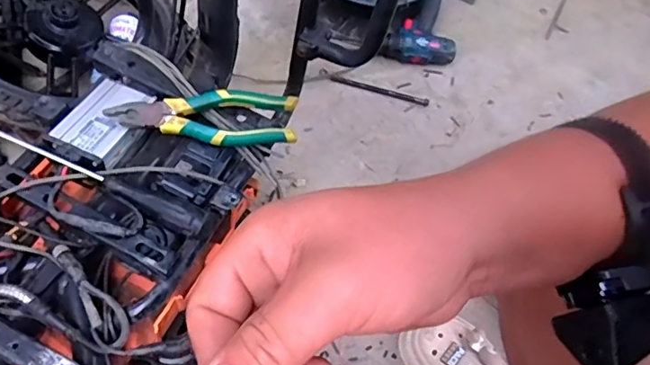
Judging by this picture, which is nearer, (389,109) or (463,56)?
(389,109)

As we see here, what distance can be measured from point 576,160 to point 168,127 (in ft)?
1.325

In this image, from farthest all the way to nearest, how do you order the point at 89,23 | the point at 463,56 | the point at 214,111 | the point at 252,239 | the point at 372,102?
the point at 463,56
the point at 372,102
the point at 89,23
the point at 214,111
the point at 252,239

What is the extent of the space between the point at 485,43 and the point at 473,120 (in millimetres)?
235

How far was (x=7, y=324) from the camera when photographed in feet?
1.399

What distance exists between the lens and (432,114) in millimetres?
1019

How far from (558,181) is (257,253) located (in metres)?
0.136

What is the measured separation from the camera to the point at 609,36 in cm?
128.4

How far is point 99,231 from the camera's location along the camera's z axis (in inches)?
18.55

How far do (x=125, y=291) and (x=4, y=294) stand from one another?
0.115m

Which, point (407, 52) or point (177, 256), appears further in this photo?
point (407, 52)

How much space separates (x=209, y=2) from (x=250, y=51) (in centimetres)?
51.8

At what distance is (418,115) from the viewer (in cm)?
101.4

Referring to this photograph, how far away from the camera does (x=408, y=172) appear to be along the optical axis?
36.50 inches

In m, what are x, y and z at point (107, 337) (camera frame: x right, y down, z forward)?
(-0.193, 0.137, 0.456)

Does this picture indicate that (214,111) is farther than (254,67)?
No

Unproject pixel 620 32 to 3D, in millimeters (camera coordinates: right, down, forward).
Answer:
(721, -365, 1302)

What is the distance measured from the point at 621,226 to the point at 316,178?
2.237 ft

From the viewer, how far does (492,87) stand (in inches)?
43.41

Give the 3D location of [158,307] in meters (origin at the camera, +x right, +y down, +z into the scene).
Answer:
(-0.154, 0.115, 0.478)

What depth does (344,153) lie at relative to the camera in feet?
3.059

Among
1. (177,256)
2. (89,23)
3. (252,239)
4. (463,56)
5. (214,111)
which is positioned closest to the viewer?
(252,239)

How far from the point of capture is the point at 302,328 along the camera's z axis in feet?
0.571
